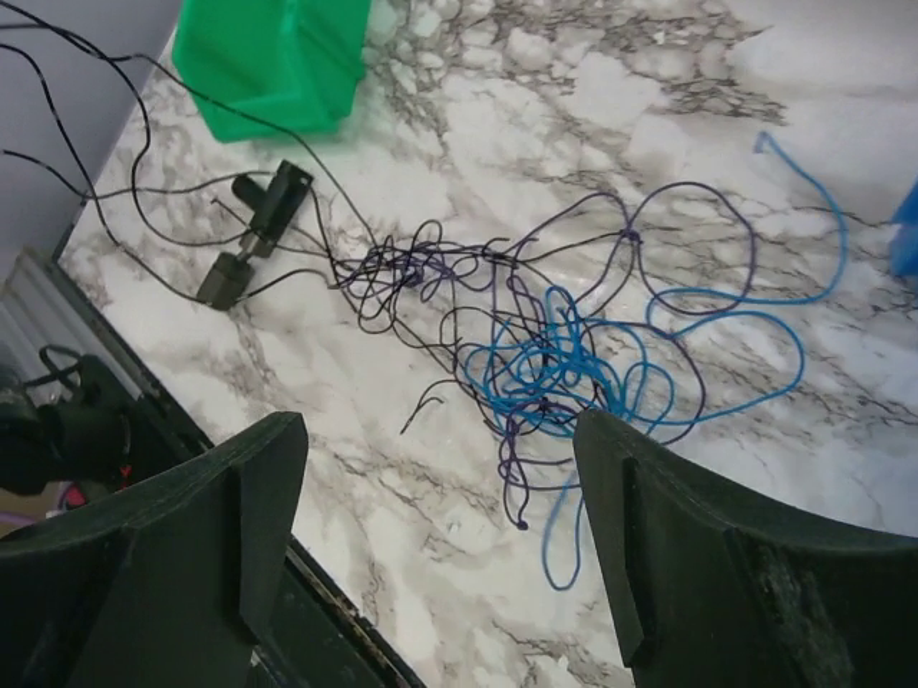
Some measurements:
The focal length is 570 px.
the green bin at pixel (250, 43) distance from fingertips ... 44.2 centimeters
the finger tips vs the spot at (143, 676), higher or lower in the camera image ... higher
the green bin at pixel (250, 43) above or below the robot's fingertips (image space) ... above
